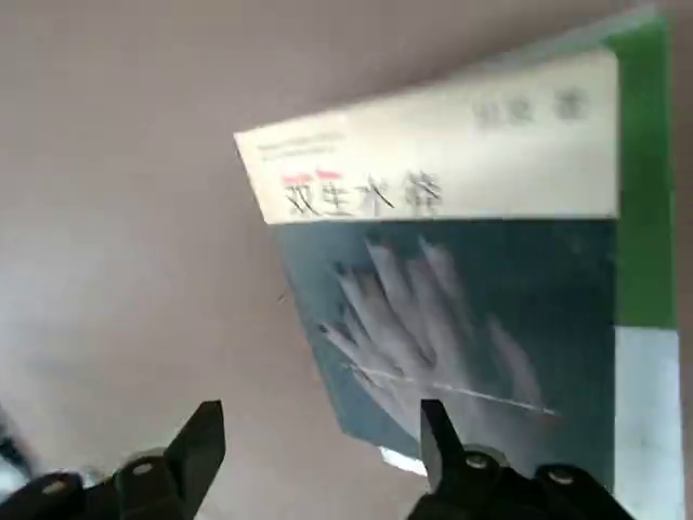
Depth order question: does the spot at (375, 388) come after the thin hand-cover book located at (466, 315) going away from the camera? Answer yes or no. Yes
